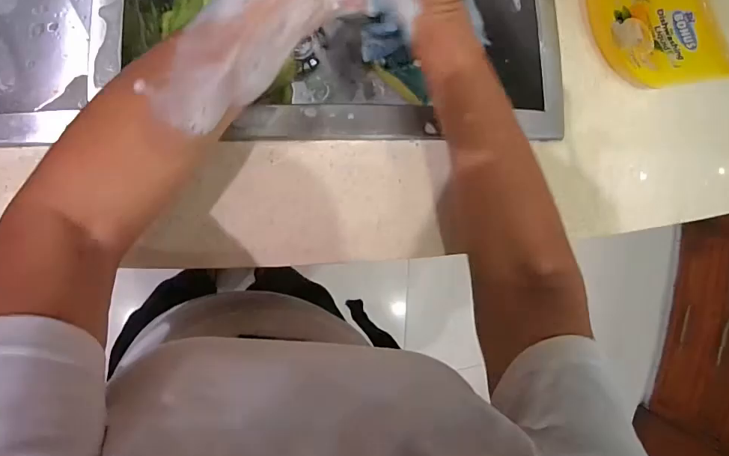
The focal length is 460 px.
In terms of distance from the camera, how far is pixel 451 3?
0.28 meters

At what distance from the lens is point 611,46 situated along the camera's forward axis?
14.97 inches

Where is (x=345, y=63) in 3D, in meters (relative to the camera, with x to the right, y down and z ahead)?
(-0.020, -0.195, 0.527)

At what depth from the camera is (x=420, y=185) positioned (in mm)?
373

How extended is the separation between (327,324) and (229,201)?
0.473 ft

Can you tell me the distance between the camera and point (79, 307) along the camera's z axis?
0.18m

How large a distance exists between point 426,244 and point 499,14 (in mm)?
252

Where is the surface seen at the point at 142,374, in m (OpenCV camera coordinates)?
(-0.108, 0.077, 0.206)

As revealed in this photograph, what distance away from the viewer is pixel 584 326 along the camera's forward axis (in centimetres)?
30.1

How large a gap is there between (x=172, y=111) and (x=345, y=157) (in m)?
0.16

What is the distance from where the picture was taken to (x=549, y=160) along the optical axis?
1.347 feet

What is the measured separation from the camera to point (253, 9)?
9.40 inches

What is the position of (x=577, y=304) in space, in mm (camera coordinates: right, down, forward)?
(153, 58, 303)

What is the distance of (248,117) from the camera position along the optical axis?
1.056ft

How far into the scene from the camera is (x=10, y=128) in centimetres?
49.9
